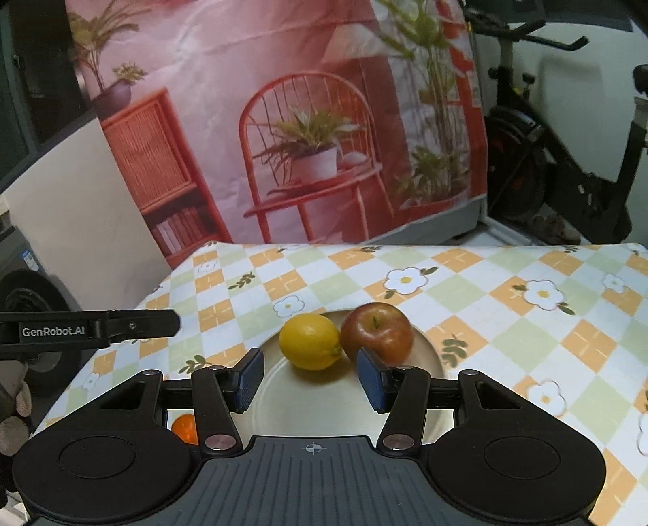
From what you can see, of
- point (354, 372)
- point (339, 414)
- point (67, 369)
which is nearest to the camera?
point (339, 414)

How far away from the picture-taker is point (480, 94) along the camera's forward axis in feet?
2.785

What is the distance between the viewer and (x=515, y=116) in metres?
0.820

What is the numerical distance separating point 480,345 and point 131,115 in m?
0.881

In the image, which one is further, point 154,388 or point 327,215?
point 327,215

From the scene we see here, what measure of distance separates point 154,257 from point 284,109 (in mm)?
763

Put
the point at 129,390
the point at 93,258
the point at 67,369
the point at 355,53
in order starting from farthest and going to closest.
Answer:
1. the point at 93,258
2. the point at 67,369
3. the point at 355,53
4. the point at 129,390

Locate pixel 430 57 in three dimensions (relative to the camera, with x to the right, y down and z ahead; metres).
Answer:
(0.409, -0.761, 0.748)

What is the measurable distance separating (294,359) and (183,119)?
0.707 meters

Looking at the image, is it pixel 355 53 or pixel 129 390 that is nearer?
pixel 129 390

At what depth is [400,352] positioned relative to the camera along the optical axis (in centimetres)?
24.0

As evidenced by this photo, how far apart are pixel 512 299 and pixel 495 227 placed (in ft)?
3.475

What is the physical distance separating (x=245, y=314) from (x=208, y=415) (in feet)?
1.142

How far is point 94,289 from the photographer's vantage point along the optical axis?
42.59 inches

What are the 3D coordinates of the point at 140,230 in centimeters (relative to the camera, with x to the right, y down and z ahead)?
(-65.9, -20.3, 103.9)

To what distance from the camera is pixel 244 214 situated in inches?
33.77

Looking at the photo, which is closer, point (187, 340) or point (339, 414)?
point (339, 414)

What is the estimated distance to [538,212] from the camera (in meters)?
0.982

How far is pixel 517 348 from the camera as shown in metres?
0.239

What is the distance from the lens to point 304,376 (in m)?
0.291

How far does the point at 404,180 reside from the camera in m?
0.960

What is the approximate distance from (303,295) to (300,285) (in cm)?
2.6

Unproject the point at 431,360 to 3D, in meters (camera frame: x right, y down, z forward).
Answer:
(0.106, 0.068, 0.243)
